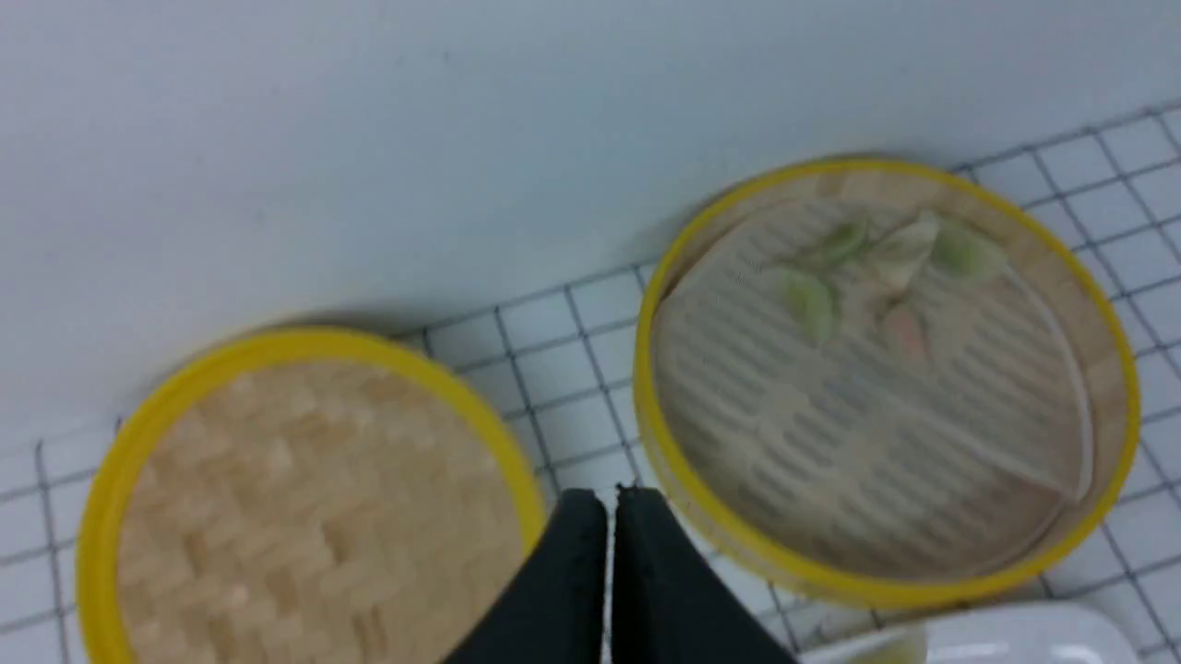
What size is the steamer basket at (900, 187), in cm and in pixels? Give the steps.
Actual size ≈ 26.1 cm
Edge pixels: (635, 384), (1137, 384)
Size in pixels = 1137 − 635 = 502 px
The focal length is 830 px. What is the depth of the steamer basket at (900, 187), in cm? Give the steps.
Distance from the camera = focal length × actual size ÷ size in pixels = 830 × 26.1 ÷ 502 = 43.2 cm
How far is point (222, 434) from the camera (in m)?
0.460
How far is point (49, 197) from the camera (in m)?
0.297
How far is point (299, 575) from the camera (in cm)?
45.2
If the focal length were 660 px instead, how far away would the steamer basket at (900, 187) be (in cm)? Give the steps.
Distance from the camera = focal length × actual size ÷ size in pixels = 660 × 26.1 ÷ 502 = 34.3 cm
